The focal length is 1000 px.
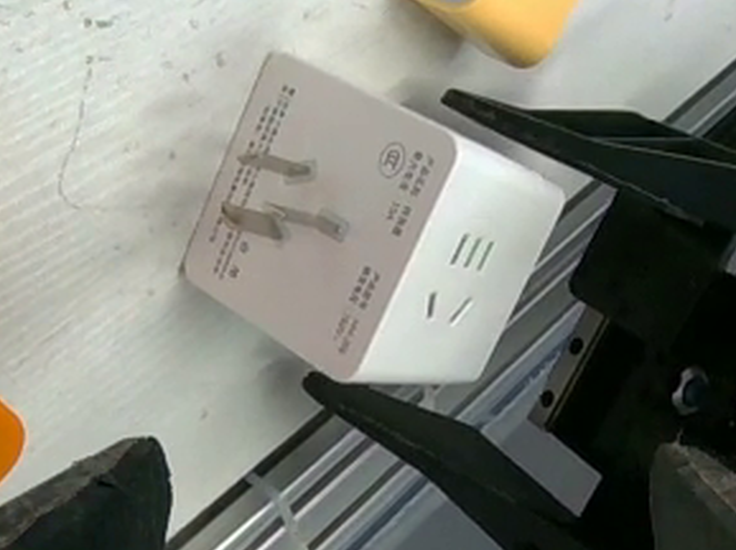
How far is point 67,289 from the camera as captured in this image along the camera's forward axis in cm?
22.8

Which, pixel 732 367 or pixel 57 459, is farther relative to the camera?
pixel 732 367

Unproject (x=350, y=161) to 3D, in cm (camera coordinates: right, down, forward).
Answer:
(-0.4, -2.5, 22.6)

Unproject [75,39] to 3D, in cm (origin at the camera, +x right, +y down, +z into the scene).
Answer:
(-5.7, -4.5, 20.3)

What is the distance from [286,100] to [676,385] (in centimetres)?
14.7

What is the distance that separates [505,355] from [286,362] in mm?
142

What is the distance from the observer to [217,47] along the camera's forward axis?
0.755ft

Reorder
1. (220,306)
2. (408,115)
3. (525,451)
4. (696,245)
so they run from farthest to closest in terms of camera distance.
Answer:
1. (525,451)
2. (696,245)
3. (220,306)
4. (408,115)

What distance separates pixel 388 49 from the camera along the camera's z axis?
0.274 m

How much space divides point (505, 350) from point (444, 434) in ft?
0.418

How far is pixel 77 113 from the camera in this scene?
21.0 centimetres

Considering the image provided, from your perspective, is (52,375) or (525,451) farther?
(525,451)

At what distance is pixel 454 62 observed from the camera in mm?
299

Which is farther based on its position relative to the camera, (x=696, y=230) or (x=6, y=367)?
(x=696, y=230)

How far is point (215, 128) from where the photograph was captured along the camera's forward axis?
240 millimetres

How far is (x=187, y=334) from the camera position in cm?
26.4

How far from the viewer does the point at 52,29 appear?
0.649 ft

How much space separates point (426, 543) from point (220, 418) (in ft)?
0.614

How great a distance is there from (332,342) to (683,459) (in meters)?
0.105

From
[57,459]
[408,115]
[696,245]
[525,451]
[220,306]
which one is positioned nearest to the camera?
[408,115]

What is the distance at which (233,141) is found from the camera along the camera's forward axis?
24.6 cm

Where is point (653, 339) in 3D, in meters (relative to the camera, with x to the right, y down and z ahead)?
(0.085, 0.019, 0.293)
